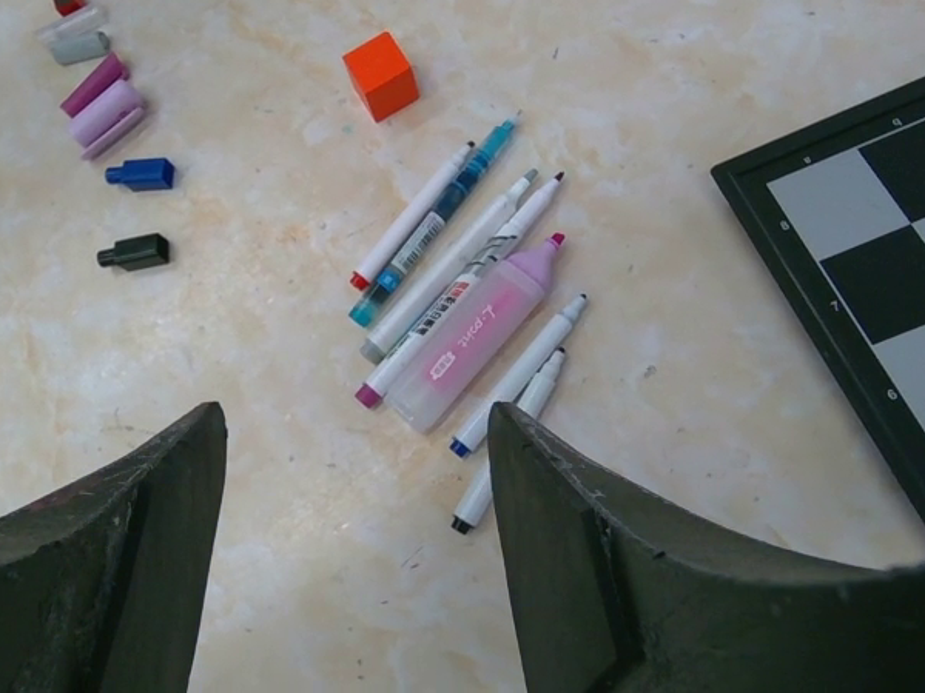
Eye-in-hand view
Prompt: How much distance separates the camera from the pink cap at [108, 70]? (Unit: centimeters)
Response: 35.7 centimeters

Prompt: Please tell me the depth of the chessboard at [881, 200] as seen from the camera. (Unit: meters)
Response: 0.249 meters

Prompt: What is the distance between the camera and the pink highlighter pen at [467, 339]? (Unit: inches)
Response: 10.8 inches

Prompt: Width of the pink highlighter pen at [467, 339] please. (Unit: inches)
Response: 1.0 inches

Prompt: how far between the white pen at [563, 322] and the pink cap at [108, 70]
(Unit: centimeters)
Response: 27.3 centimeters

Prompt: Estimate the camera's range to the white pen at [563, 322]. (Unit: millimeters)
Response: 274 millimeters

